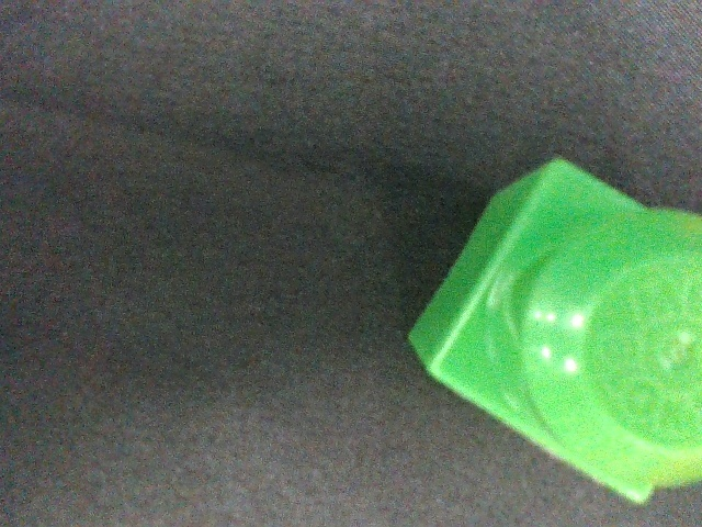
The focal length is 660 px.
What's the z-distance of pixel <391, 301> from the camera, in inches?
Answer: 4.7 in.
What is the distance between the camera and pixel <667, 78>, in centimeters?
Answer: 11.8 cm.
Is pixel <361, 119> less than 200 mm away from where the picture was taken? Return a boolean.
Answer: True
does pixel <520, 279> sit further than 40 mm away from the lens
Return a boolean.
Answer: True
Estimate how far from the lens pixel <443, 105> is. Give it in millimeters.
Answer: 119 mm.
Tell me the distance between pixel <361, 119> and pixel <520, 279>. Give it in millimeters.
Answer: 52 mm.
